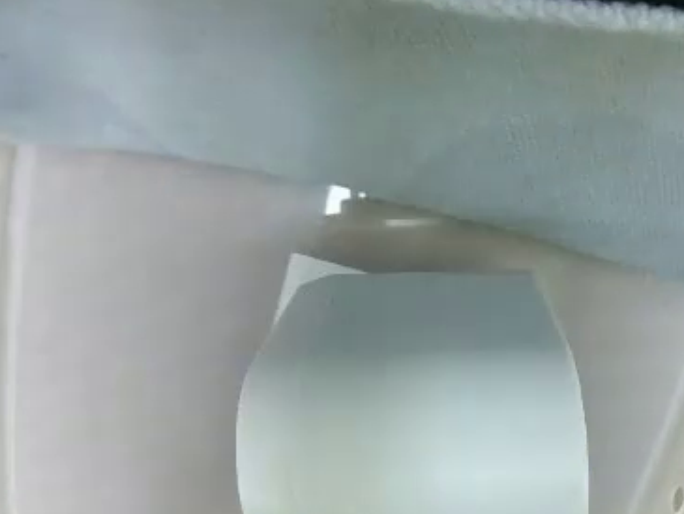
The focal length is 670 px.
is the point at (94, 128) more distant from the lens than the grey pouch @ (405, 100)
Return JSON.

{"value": true}

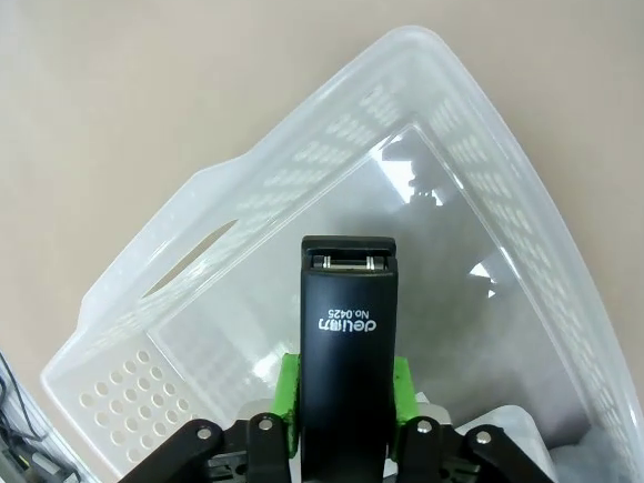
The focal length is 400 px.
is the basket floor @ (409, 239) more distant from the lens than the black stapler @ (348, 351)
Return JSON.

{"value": true}

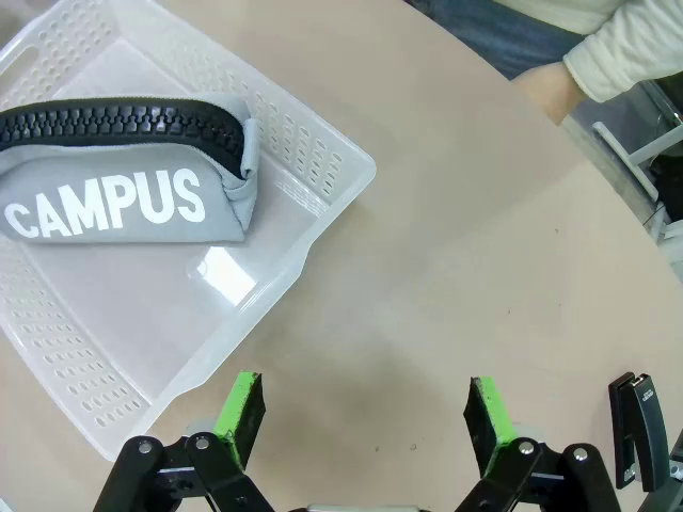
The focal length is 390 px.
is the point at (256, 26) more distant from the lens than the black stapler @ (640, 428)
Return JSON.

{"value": true}

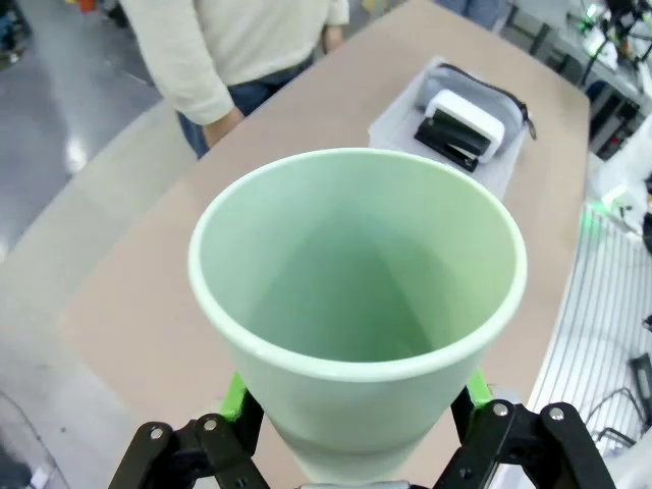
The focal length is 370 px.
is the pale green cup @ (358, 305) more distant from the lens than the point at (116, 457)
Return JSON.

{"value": false}

